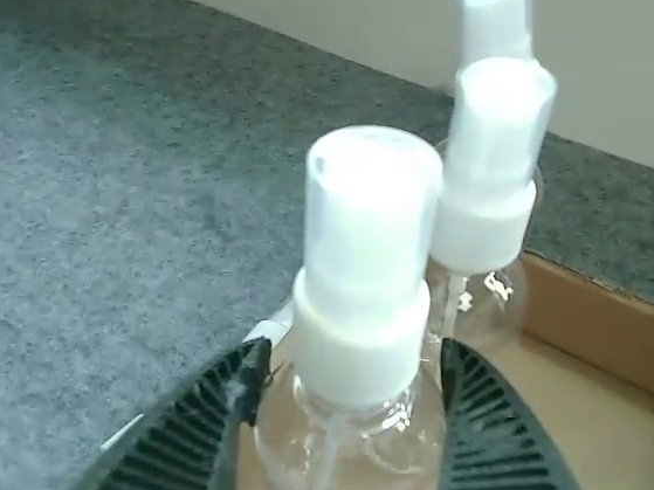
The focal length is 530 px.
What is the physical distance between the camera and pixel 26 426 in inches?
7.73

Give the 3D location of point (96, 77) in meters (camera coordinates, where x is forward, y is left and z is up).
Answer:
(0.367, 0.159, 0.115)

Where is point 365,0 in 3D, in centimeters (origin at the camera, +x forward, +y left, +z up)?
(36.5, -2.7, 16.8)

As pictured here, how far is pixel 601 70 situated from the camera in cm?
30.2

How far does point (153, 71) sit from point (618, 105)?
301 mm

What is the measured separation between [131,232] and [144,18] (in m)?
0.247

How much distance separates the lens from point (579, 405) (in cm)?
20.7

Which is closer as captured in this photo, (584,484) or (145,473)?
(145,473)

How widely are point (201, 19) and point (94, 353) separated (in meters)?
0.313

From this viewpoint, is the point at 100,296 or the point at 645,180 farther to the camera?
the point at 645,180

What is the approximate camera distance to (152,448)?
0.279 ft

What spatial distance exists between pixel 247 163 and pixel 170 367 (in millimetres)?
136

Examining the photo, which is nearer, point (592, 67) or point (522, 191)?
point (522, 191)

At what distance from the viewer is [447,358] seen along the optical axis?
11.6cm

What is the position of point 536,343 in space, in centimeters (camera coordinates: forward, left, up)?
(22.6, -9.0, -4.2)

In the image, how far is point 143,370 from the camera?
214 millimetres

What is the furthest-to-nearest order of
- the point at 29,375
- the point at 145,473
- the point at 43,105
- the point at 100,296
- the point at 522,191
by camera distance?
the point at 43,105, the point at 100,296, the point at 29,375, the point at 522,191, the point at 145,473

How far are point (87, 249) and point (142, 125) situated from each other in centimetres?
10.5

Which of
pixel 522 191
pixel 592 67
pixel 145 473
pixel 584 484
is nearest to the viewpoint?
pixel 145 473

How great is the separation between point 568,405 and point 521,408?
12.8 cm

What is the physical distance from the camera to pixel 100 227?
10.58 inches

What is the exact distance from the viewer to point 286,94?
0.358 meters

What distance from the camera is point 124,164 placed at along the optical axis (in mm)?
303
